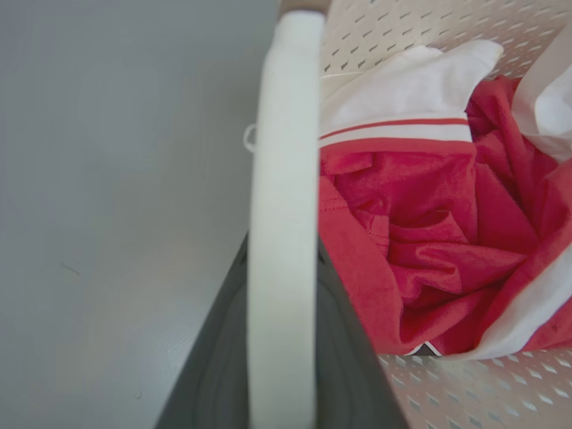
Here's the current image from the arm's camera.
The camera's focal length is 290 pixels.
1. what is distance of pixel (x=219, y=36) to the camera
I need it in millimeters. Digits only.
255
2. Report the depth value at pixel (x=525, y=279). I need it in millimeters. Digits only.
159
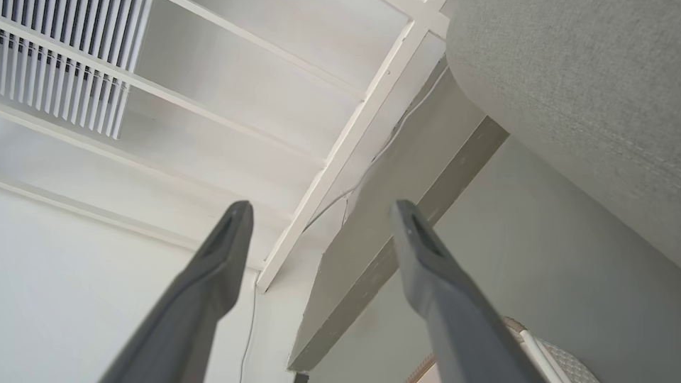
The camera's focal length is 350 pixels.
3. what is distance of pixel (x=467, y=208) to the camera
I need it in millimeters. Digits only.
757
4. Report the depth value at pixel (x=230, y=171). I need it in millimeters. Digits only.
1076
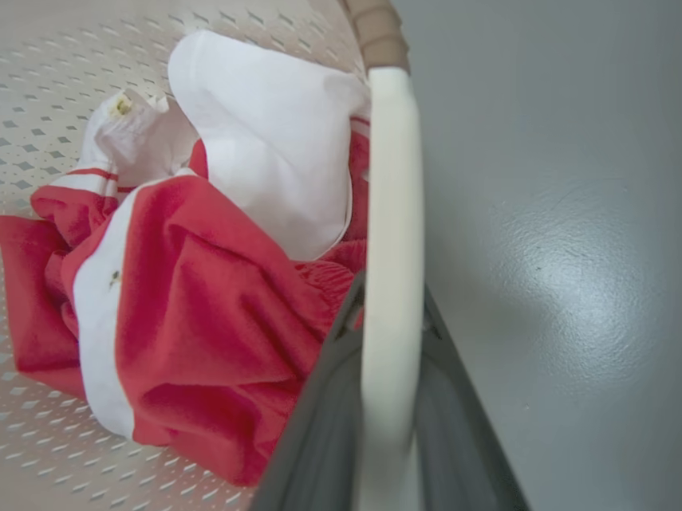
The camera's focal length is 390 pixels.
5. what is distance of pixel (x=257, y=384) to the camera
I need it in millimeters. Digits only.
155
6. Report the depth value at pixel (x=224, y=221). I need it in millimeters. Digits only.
149
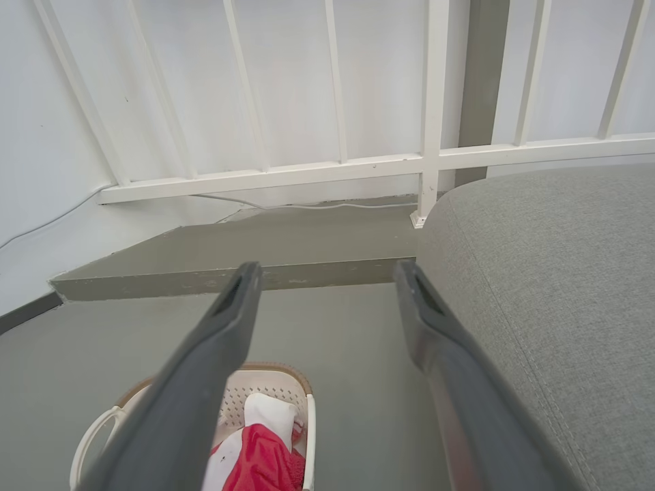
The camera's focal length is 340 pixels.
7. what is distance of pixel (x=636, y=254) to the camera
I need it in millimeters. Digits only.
286
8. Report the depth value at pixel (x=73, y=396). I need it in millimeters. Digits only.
641
